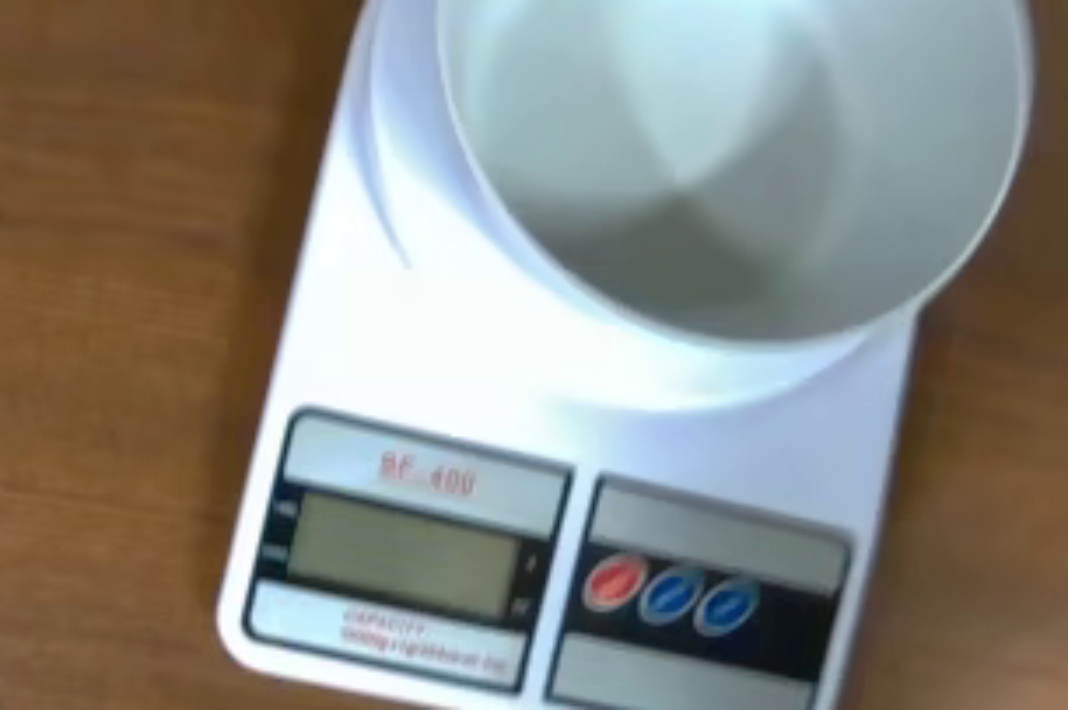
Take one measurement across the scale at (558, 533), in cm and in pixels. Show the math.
Actual size ≈ 15.1 cm
Edge pixels: (298, 262), (897, 406)
Size in the image = sqrt((897 - 298)^2 + (406 - 262)^2) = 616 px
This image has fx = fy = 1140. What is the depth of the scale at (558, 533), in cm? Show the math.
Distance = focal length * actual size / size in the image = 1140 * 15.1 / 616 = 27.9 cm
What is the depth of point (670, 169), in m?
0.258
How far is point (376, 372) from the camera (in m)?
0.262
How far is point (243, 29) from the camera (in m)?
0.287
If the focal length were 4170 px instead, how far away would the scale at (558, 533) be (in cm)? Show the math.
Distance = focal length * actual size / size in the image = 4170 * 15.1 / 616 = 102.2 cm
